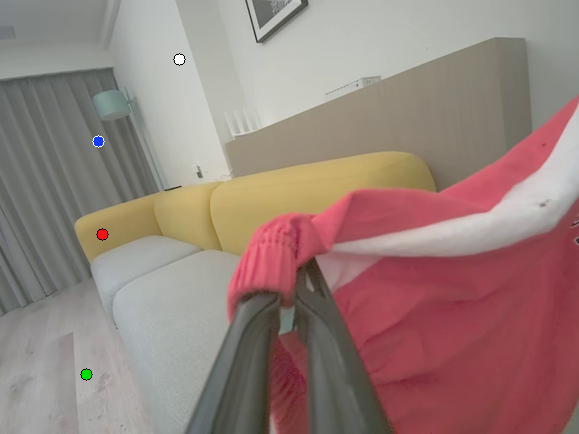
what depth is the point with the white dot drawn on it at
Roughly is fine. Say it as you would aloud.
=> one hundred ninety-three centimetres
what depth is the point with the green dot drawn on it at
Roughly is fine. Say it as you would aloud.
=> one hundred thirty-three centimetres
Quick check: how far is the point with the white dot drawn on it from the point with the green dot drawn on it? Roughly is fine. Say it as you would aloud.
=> one hundred eighty-nine centimetres
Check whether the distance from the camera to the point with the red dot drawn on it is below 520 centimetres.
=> yes
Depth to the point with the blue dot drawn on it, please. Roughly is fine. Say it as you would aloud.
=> three hundred twelve centimetres
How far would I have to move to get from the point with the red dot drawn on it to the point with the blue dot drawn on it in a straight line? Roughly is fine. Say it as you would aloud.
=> one hundred twenty-eight centimetres
